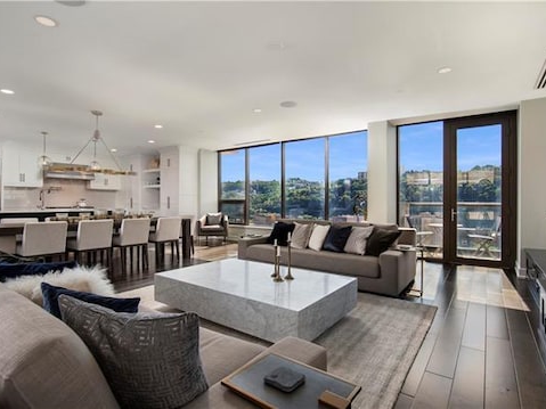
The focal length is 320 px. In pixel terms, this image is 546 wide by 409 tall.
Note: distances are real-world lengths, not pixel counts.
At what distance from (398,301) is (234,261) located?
196cm

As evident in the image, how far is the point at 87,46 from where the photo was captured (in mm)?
2923

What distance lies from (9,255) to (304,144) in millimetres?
6272

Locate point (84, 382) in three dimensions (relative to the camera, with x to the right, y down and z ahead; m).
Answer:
(-0.46, 0.43, 0.78)

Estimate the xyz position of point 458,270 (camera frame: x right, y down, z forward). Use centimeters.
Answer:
(295, 105, 496)

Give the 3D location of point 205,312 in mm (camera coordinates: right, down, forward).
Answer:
(-595, 958, 2815)

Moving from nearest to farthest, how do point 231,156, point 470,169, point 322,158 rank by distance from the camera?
point 470,169 < point 322,158 < point 231,156

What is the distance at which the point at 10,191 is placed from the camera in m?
8.00

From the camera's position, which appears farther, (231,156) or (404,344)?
(231,156)

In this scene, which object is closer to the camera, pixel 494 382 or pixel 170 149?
pixel 494 382

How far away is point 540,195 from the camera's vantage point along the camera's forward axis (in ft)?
14.4

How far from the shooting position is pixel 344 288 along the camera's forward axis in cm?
287

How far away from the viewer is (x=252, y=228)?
820 cm

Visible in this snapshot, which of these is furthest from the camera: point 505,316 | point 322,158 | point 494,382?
point 322,158

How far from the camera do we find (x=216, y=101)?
179 inches

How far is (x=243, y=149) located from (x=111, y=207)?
4.77 metres

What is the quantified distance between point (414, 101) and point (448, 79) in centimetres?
84

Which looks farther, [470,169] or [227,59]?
[470,169]

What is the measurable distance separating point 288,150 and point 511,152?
175 inches

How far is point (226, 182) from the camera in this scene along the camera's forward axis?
9.08 meters

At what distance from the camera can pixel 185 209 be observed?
330 inches

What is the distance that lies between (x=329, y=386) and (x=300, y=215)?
6.66 metres

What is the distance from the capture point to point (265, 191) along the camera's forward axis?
27.1ft
